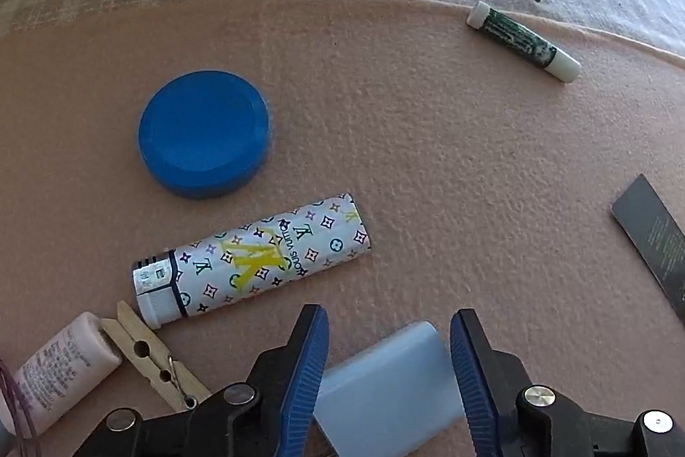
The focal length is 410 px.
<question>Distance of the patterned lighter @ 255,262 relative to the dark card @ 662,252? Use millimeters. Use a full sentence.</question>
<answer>distance from the dark card @ 662,252 to the patterned lighter @ 255,262 is roughly 216 mm</answer>
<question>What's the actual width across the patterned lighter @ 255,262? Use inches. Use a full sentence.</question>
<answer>The patterned lighter @ 255,262 is approximately 0.9 in in width.</answer>
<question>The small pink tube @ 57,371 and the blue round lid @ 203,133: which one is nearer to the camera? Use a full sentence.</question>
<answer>Of the small pink tube @ 57,371 and the blue round lid @ 203,133, nearest the camera position is the small pink tube.</answer>
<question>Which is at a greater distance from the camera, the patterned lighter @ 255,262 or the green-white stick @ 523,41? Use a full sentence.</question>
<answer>Comparing the patterned lighter @ 255,262 with the green-white stick @ 523,41, the object at greater depth is the green-white stick.</answer>
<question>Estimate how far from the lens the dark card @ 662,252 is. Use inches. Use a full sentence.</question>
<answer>The distance from the camera to the dark card @ 662,252 is 7.8 in.</answer>
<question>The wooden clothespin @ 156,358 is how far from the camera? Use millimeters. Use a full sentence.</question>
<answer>The depth of the wooden clothespin @ 156,358 is 105 mm.</answer>
